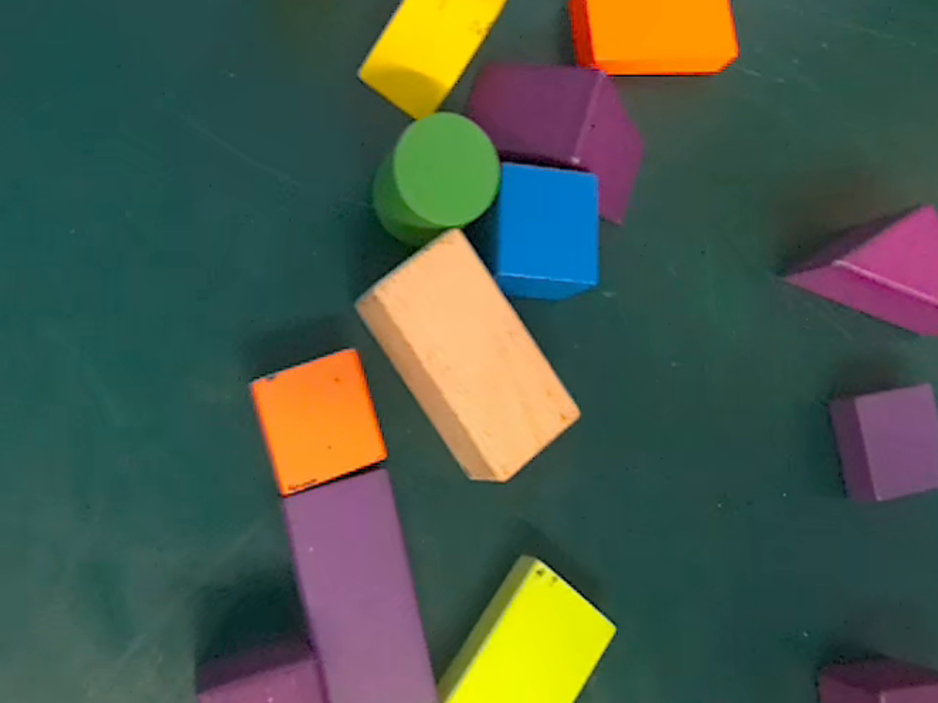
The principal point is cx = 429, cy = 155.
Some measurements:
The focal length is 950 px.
Camera-frame coordinates of the green cylinder (x right, y down, z forward), in millimetres?
[5, -16, 256]
